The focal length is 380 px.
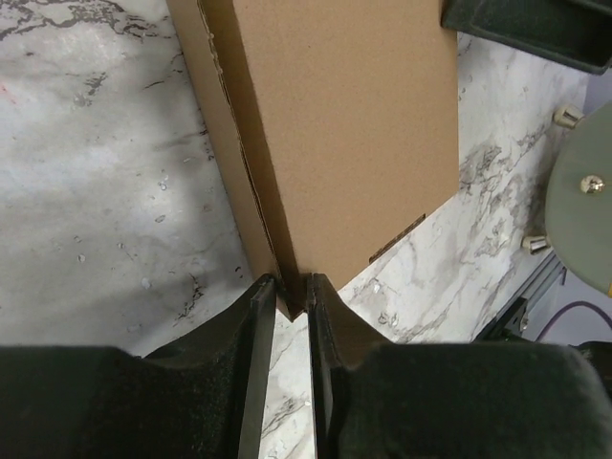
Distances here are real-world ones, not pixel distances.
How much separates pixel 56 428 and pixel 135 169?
108mm

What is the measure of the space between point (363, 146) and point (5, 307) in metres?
0.131

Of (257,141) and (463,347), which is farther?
(257,141)

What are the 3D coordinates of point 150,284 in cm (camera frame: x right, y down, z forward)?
(-5.8, 1.8, 13.7)

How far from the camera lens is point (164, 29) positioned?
0.120 metres

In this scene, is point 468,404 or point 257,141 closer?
point 468,404

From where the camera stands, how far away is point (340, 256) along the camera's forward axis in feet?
0.512

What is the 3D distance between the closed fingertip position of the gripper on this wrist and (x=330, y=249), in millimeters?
20

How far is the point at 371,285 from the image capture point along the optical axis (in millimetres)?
241

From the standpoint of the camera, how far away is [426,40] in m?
0.166

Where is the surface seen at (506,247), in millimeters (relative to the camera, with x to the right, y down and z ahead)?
(223, 14, 422)

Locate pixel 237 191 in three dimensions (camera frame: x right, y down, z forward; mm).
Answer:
(-27, -16, 140)

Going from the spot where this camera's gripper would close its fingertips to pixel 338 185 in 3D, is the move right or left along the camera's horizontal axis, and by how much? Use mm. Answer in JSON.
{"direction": "right", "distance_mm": 19}

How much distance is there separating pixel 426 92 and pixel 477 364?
167 mm

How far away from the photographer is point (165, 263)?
13.9 centimetres

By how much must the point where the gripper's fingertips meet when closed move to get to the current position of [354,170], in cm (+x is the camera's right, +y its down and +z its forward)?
(2.5, -4.4, 0.1)

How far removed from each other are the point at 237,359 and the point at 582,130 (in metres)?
0.472

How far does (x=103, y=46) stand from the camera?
109 mm

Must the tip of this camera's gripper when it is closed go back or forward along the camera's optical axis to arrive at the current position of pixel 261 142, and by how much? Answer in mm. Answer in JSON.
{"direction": "back", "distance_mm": 31}

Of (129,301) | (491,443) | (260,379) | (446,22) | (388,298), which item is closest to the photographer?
(491,443)

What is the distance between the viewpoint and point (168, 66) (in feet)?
0.405

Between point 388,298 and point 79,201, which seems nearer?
point 79,201

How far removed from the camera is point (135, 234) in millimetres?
129

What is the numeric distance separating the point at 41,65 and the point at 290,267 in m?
0.097

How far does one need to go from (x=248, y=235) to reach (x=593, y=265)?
412mm

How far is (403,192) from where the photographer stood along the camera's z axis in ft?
0.587

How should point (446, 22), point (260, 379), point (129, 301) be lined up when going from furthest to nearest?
point (446, 22), point (129, 301), point (260, 379)
